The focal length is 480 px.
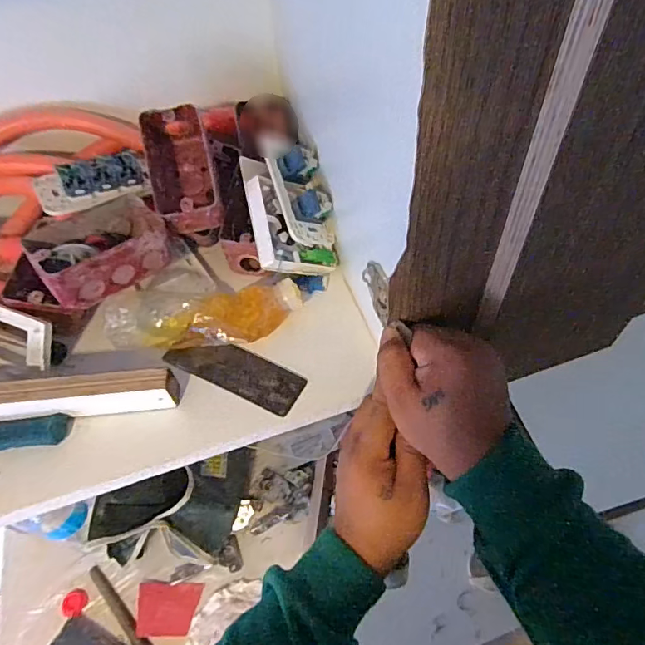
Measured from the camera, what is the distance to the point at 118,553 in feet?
2.891

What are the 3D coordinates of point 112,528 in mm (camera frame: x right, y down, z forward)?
(-351, 347, 830)

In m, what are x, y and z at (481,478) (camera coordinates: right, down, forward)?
(0.112, 0.110, 0.326)

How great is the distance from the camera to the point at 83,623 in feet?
2.819

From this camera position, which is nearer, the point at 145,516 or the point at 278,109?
the point at 278,109

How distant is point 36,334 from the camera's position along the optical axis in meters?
0.430

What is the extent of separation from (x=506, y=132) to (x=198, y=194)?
0.341 m

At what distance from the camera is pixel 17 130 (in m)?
0.510

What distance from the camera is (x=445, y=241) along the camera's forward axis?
287 millimetres

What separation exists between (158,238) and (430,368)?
0.890 feet

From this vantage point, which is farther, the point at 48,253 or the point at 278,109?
the point at 278,109

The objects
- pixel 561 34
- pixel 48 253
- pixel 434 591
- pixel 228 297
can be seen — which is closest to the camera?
pixel 561 34

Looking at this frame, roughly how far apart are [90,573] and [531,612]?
88.3cm

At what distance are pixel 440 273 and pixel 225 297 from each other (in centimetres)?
24.7

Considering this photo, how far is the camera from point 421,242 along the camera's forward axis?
28.2 cm

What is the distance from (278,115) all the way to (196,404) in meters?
0.302

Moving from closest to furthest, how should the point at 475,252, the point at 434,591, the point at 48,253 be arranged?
the point at 475,252 < the point at 48,253 < the point at 434,591

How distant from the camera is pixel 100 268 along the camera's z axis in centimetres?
41.5

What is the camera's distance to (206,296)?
19.08 inches

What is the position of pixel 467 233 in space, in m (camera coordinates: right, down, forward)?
(0.090, -0.055, 0.288)

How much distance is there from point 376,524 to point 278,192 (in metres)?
0.298

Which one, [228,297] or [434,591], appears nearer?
[228,297]

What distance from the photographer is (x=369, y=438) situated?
345 mm
